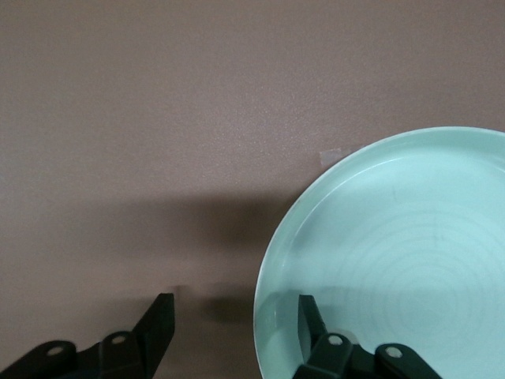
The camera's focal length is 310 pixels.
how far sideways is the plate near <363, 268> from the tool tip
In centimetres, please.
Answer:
6.7 centimetres right
